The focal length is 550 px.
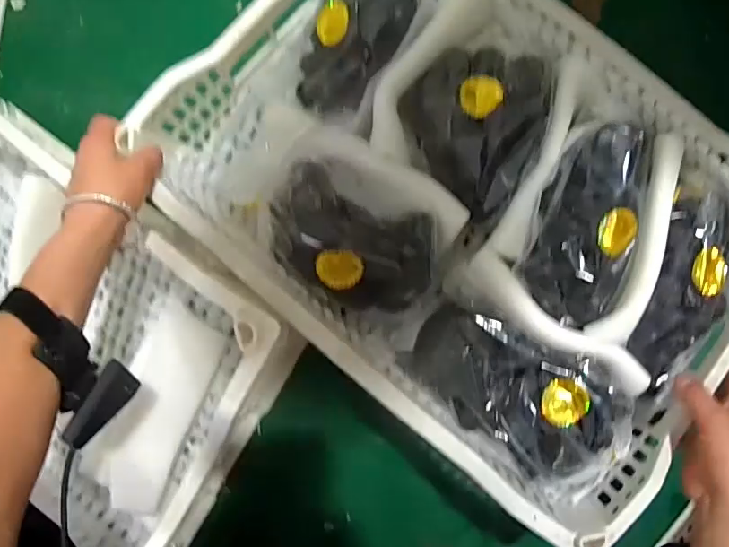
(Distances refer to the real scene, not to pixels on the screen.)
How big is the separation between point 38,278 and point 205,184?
0.224m

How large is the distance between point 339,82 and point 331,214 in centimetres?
11.7

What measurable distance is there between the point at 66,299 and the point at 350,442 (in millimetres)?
326

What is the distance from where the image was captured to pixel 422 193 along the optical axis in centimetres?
45.1

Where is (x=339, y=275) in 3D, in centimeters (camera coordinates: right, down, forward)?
(-2.0, 0.2, 44.3)

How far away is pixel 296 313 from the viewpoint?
1.366 feet

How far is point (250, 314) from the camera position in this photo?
1.305ft

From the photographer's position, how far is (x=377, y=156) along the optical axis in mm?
460

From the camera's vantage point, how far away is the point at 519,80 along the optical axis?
427 mm

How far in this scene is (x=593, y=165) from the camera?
41.7 centimetres

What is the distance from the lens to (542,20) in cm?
42.0

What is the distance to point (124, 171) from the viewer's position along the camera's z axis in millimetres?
370

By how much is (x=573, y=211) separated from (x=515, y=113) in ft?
0.309

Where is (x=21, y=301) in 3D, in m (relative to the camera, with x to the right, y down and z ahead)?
(-0.215, 0.027, 0.301)

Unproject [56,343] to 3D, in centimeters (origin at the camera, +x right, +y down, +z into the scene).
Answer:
(-18.8, 5.0, 30.1)

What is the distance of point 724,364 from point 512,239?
0.216 metres

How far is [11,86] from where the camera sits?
60.1cm
